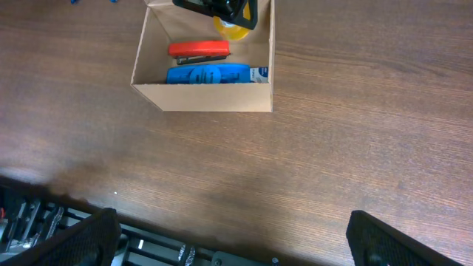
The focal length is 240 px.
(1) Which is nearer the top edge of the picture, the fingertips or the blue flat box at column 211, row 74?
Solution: The blue flat box at column 211, row 74 is closer to the top edge than the fingertips.
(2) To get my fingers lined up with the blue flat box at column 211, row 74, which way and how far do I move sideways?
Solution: Estimate: 4 centimeters to the left.
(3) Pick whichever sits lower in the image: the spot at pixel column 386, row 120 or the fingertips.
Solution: In the image, the fingertips appear lower than the spot at pixel column 386, row 120.
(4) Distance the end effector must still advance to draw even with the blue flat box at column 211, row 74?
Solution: Approx. 33 centimeters.
